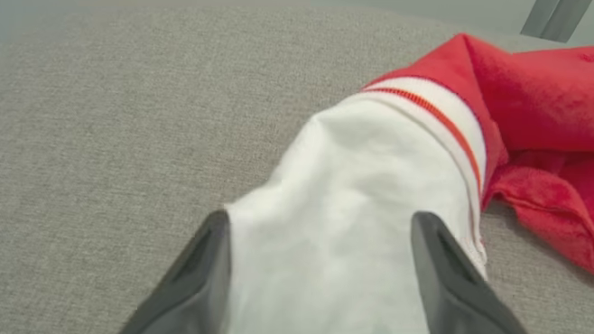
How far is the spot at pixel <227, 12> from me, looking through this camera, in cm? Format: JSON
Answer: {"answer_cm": 33.8}
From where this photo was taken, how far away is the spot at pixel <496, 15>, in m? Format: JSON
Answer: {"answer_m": 0.649}
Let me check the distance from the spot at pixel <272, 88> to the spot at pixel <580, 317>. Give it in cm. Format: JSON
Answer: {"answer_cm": 19.5}
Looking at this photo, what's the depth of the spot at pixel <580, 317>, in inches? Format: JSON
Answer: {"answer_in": 7.0}
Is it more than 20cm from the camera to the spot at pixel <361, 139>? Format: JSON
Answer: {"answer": false}
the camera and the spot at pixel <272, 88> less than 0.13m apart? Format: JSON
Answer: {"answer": false}
